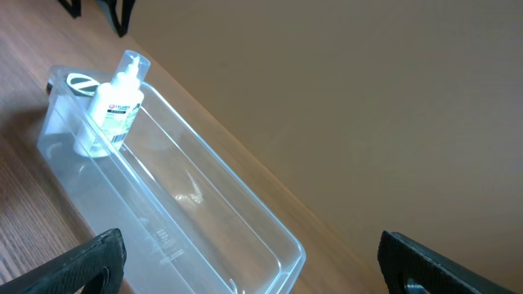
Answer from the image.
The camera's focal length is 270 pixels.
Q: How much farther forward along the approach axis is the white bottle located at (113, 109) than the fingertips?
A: Approximately 223 millimeters
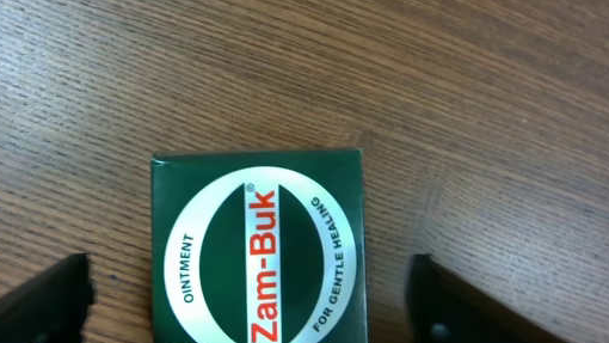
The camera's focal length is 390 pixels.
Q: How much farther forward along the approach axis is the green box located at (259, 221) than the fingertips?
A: Approximately 17 millimeters
